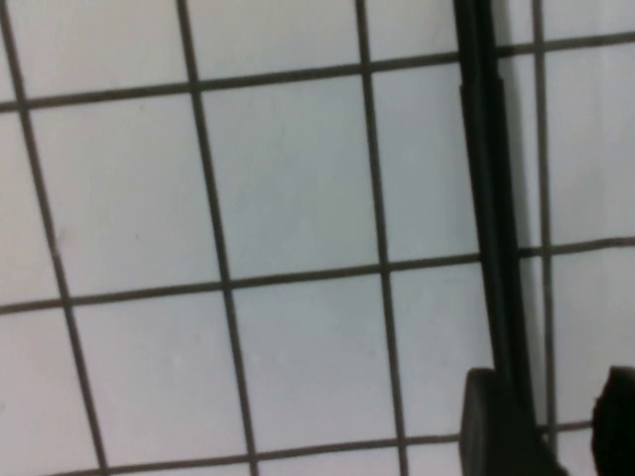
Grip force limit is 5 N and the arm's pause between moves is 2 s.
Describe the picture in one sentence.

A long, thin black object lies across a white surface with dark grid lines, with dark gripper fingers at the lower right.

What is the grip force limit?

The grip force limit is 5 N.

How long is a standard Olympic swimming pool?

A standard Olympic swimming pool is 50 metres long.

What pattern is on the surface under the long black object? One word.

Grid

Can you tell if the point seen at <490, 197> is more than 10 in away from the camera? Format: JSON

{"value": false}

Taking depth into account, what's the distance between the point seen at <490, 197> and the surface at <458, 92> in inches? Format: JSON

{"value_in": 1.2}

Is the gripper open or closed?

It is open.

